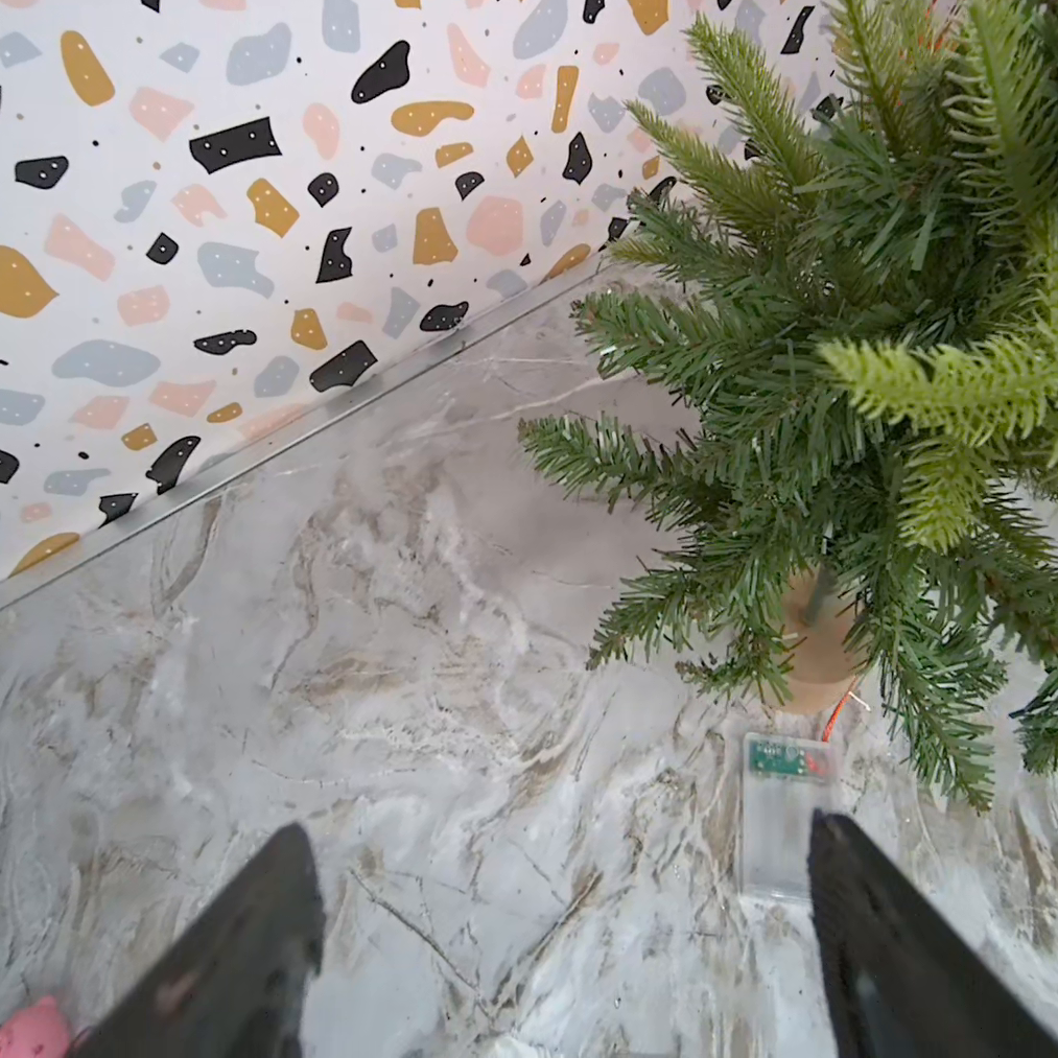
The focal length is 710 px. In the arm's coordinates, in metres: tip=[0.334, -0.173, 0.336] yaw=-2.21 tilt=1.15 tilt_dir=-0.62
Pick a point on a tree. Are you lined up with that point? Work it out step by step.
Tree: at (973, 315)
Where the gripper would land if it went straight down: (603, 1010)
Offset right in the image ≈ 0.099 m
Offset up in the image ≈ 0.113 m
Image right, in the arm's axes = (cos(yaw), sin(yaw)) = (cos(-2.21), sin(-2.21)) = (-0.597, -0.803)
Image up, in the arm's axes = (-sin(yaw), cos(yaw)) = (0.803, -0.597)
Move = offset right × image right + offset up × image up = 0.099 × (-0.597, -0.803) + 0.113 × (0.803, -0.597) = (0.032, -0.147) m
Goal = tip + move = (0.334, -0.173) + (0.032, -0.147) = (0.366, -0.320) m
Distance to move = √(0.032² + (-0.147)²) = 0.150 m
Lined up (within 0.02 m)? 0.150 ≥ 0.02, so no
